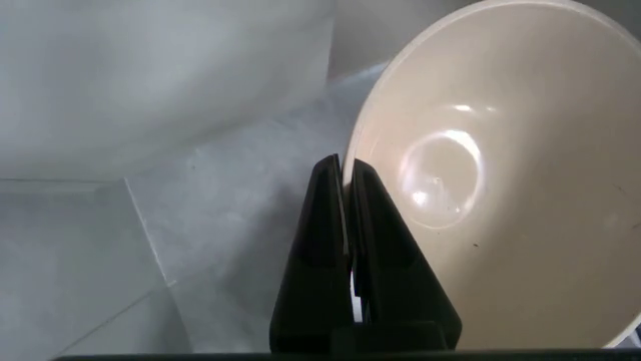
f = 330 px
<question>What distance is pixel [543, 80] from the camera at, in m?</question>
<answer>0.140 meters or so.</answer>
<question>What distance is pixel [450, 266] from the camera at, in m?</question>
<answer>0.157 meters or so.</answer>
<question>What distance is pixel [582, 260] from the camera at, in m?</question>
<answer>0.141 meters or so.</answer>
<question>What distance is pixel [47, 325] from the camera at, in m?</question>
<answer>0.378 meters or so.</answer>
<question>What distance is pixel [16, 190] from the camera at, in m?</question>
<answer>0.385 meters or so.</answer>
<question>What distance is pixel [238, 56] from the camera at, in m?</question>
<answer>0.296 meters or so.</answer>
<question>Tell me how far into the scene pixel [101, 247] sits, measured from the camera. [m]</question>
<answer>Roughly 0.508 meters.</answer>
